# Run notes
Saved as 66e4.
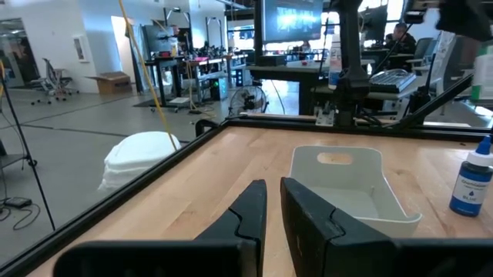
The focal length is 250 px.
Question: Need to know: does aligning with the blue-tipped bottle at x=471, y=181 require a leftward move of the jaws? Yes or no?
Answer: No.

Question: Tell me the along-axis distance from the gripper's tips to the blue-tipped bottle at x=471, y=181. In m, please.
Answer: Approx. 0.212 m.

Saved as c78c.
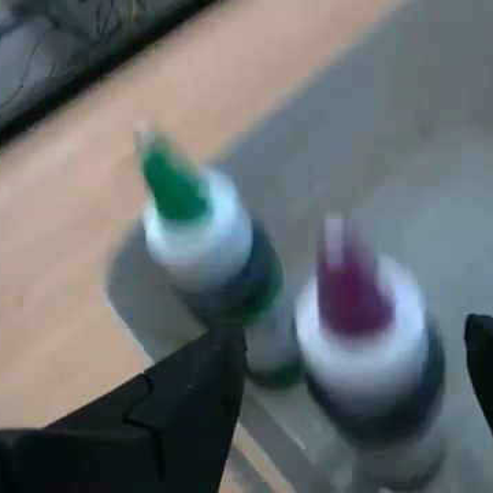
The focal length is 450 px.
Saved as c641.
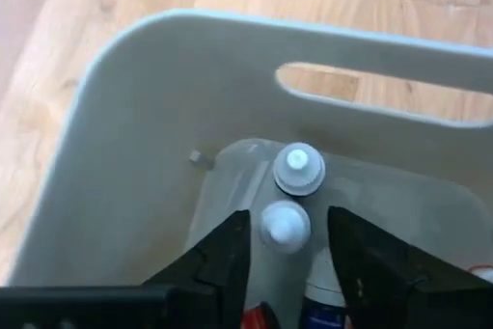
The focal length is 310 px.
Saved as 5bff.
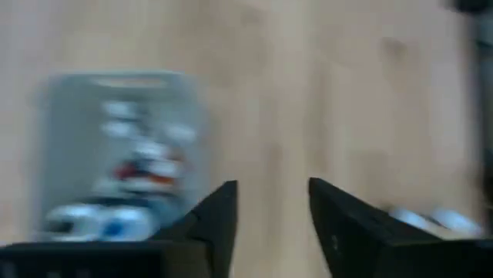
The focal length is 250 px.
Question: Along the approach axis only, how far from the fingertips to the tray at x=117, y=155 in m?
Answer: Approx. 0.170 m.

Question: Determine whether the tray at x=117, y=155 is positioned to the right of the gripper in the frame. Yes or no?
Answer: No.

